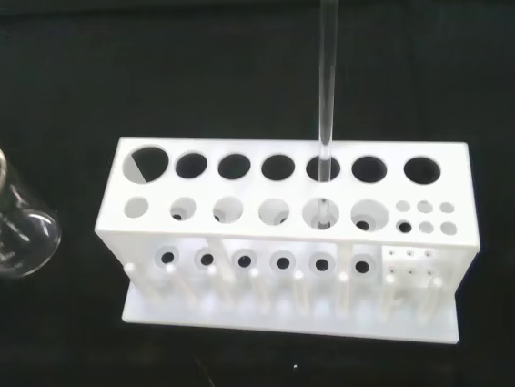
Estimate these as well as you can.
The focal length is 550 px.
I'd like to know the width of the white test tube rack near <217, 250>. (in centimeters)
13.0 centimeters

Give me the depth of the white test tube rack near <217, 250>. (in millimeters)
358 millimeters

